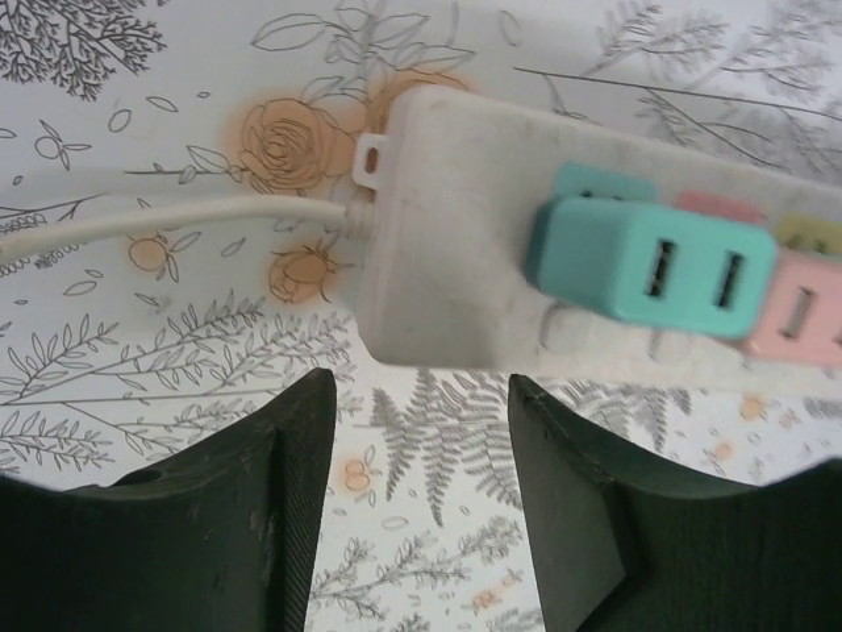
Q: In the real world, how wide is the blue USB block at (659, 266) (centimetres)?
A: Approximately 2.5 centimetres.
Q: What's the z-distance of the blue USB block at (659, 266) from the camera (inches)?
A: The depth is 4.4 inches.
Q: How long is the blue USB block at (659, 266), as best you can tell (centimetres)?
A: I'd put the blue USB block at (659, 266) at 5.7 centimetres.
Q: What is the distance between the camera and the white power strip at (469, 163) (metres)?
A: 0.137 metres.
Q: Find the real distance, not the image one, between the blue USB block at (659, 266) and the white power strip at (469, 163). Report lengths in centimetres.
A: roughly 5.5 centimetres
